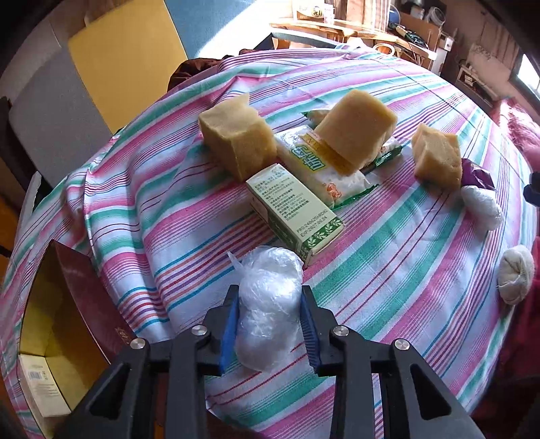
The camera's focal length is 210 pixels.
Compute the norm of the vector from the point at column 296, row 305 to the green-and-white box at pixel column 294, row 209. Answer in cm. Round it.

Between the point at column 296, row 305 and the green-and-white box at pixel column 294, row 209, the distance is 6 centimetres.

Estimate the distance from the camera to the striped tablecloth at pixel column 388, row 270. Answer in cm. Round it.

The depth of the striped tablecloth at pixel column 388, row 270 is 14 centimetres.

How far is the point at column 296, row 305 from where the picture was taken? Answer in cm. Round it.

The range from the camera to the point at column 296, row 305 is 11 centimetres.

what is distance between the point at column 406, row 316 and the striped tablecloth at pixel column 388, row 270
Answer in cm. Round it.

The segment joining the point at column 406, row 316 and the striped tablecloth at pixel column 388, row 270 has a length of 4 centimetres.

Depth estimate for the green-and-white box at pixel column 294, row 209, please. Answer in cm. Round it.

The green-and-white box at pixel column 294, row 209 has a depth from the camera of 13 centimetres.

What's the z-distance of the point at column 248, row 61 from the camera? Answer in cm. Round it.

The distance from the camera to the point at column 248, row 61 is 27 centimetres.

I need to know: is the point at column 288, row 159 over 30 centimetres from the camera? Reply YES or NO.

NO.

